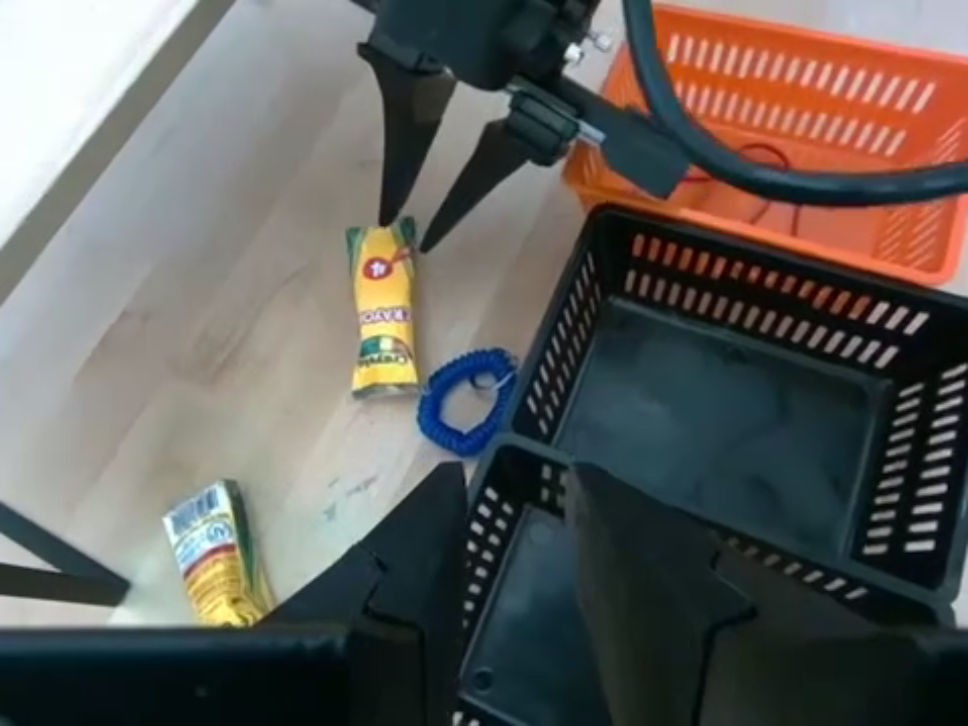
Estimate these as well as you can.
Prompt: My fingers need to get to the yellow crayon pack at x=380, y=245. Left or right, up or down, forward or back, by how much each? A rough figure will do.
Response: left by 2 in; up by 0 in; forward by 9 in

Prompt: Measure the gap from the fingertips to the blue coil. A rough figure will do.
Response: about 8 in

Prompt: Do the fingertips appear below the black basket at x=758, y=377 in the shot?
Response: yes

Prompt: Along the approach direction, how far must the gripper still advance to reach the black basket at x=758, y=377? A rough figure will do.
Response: about 7 in

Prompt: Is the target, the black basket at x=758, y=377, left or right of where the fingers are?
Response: right

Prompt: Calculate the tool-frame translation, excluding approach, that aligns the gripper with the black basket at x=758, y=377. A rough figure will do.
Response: right by 5 in; down by 2 in

